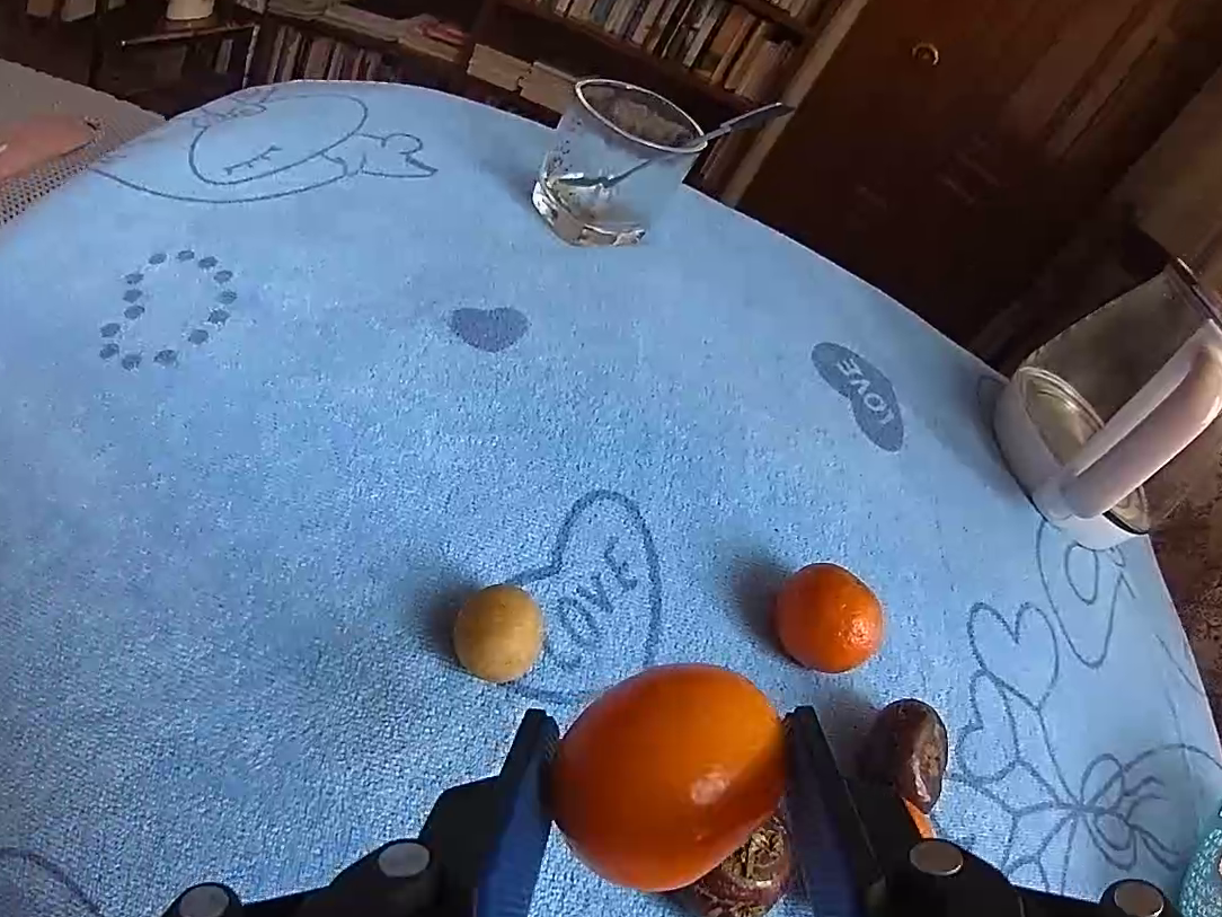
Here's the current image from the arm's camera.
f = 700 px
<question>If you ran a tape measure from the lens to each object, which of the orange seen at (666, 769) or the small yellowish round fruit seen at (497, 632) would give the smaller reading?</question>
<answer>the orange</answer>
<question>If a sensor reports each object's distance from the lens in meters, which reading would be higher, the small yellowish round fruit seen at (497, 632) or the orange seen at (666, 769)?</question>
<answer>the small yellowish round fruit</answer>
